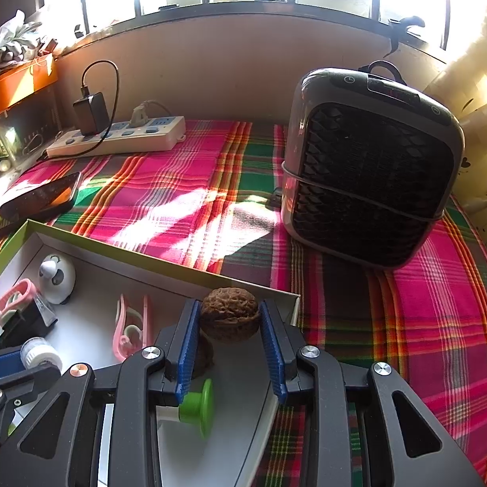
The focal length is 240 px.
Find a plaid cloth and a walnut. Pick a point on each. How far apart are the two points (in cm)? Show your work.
Plaid cloth: pixel (188, 205), depth ≈ 22.3 cm
Walnut: pixel (230, 314), depth ≈ 10.7 cm
Difference in the image plane ≈ 7.8 cm
Depth difference = 22.3 − 10.7 = 11.6 cm
Total distance = √(difference in the image plane² + depth difference²) = √(7.8² + 11.6²) = 14.0 cm
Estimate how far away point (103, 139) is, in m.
0.297
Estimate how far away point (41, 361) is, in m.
0.103
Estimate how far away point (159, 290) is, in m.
0.161
